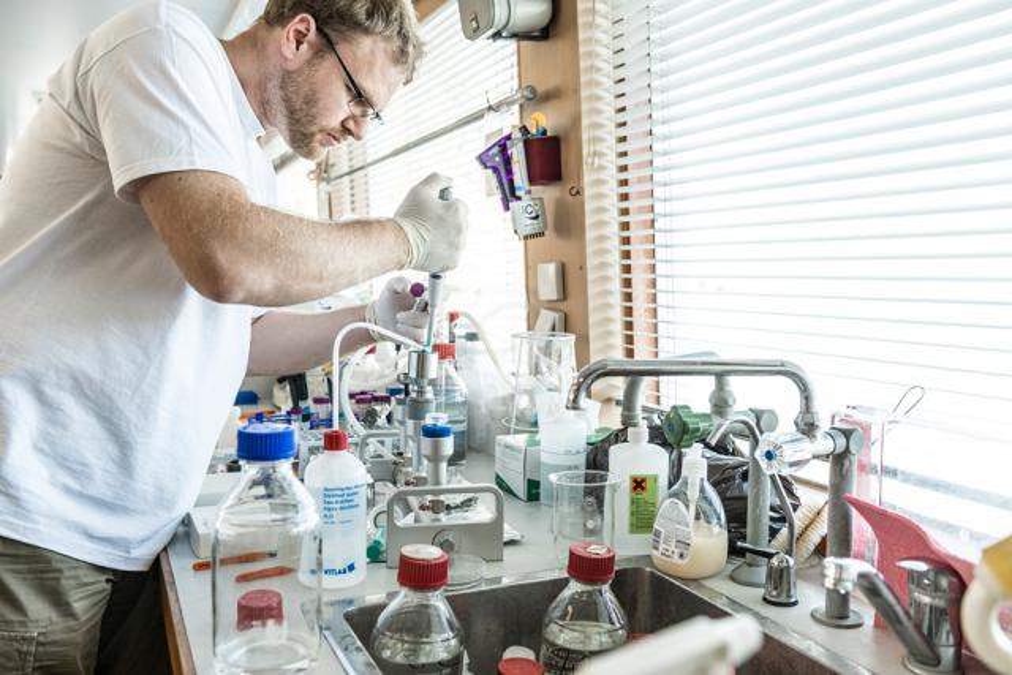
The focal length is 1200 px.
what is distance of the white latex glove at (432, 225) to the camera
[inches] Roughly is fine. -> 67 inches from the camera.
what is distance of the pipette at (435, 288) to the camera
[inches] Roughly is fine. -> 70 inches from the camera.
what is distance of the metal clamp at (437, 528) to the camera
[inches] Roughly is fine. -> 58 inches from the camera.
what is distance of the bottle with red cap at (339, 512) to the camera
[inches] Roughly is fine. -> 56 inches from the camera.
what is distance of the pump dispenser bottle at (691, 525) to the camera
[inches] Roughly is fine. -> 56 inches from the camera.
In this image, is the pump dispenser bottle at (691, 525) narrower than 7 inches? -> yep
